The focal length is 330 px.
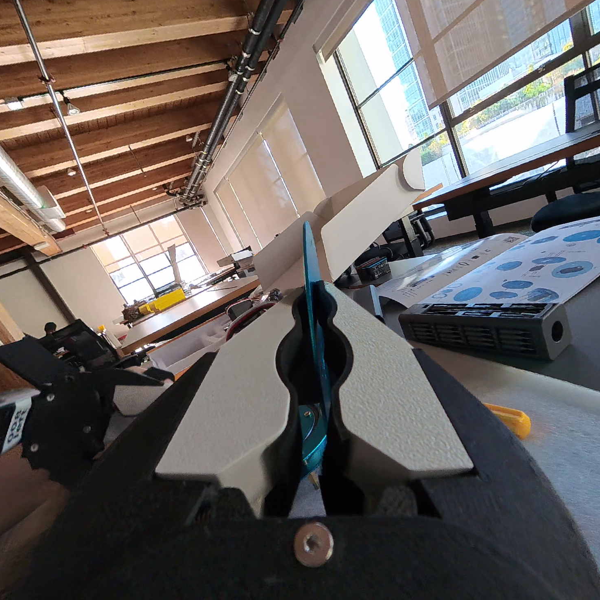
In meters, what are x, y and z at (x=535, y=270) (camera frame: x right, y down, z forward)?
(0.314, -0.037, 0.416)

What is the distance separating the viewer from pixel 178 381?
0.284 ft

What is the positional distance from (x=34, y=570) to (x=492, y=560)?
0.070m

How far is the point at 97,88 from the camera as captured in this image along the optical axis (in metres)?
3.847

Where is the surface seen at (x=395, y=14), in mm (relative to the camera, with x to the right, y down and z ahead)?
(1025, -2948, 3519)

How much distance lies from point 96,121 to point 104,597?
6.233m

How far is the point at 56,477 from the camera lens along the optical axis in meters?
0.272

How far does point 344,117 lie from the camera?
14.377ft

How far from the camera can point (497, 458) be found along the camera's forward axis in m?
0.062

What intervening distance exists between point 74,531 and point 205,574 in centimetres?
2.6

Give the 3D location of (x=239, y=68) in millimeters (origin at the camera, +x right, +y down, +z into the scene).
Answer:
(-708, -2860, 4316)

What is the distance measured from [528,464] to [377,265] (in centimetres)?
76.5

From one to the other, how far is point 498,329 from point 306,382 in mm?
243

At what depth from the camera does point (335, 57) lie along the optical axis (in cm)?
433.3

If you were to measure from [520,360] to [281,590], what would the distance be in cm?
30.7

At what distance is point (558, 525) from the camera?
5.1 cm

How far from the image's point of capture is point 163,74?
4.107 meters

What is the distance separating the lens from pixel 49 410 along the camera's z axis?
0.283 meters
